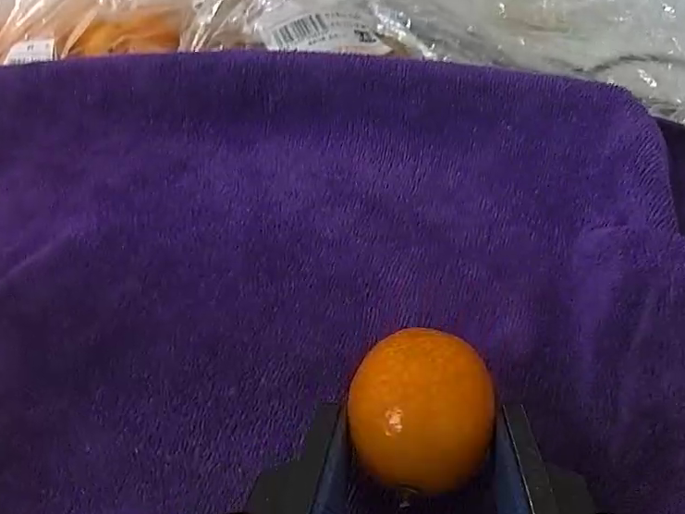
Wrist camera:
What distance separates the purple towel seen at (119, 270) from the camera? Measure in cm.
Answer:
approximately 17.1 centimetres
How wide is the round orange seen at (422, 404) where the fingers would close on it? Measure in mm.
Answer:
approximately 29 millimetres
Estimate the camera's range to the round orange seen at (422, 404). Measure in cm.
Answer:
approximately 10.6 centimetres
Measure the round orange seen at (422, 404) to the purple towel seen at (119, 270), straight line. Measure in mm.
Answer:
approximately 122 millimetres
